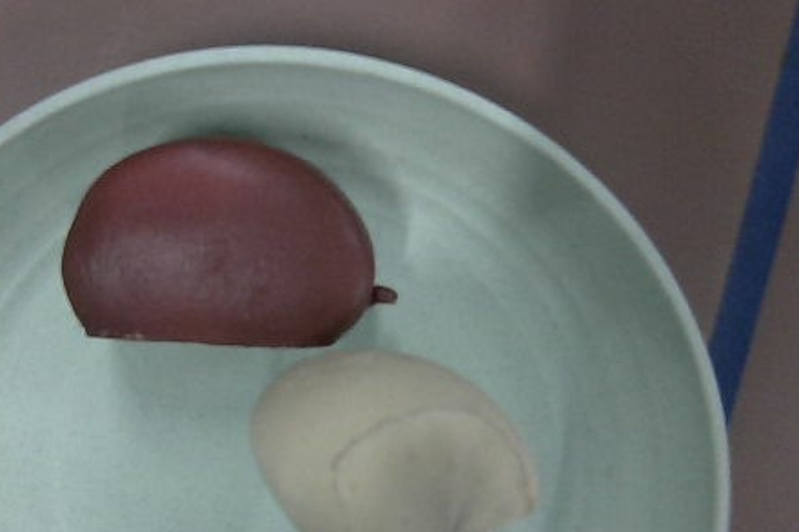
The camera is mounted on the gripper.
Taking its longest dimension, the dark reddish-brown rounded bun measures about 60 millimetres.
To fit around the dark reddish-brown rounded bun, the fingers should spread 40 millimetres.
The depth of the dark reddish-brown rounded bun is 162 millimetres.
